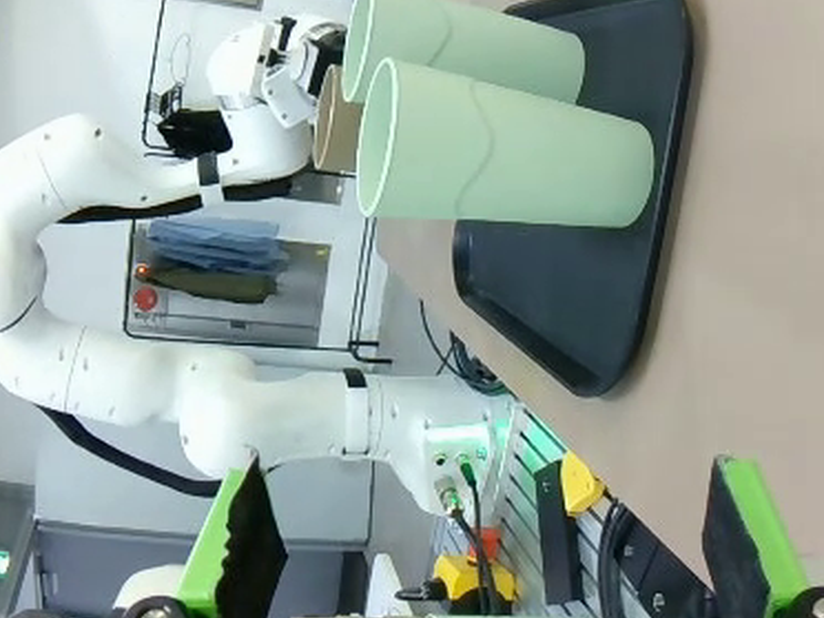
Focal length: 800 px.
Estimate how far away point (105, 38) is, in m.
3.885
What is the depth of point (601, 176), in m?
0.442
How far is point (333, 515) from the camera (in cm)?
482.2
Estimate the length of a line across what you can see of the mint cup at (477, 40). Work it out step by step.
Real span ≈ 16.4 cm
Edge pixels: (346, 40), (579, 40)
Apparent span = 579 − 346 = 233 px
